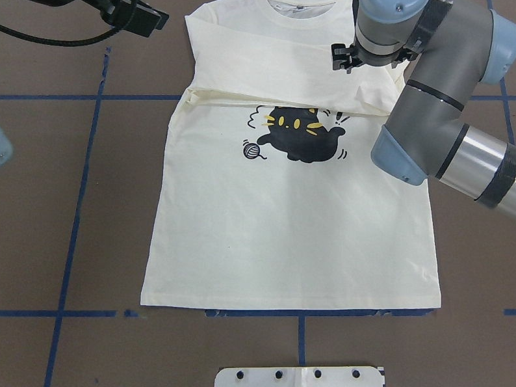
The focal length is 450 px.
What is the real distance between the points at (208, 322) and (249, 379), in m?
0.113
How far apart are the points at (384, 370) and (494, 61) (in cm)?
50.6
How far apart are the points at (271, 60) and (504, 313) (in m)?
0.631
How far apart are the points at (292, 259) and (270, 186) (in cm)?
13.9
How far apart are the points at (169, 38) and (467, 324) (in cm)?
78.3
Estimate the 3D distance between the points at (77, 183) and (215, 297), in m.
0.332
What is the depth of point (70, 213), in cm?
81.6
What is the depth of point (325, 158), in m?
0.853
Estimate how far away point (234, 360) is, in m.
0.729
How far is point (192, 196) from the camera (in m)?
0.825
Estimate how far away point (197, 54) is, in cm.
90.7
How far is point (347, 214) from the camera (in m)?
0.814
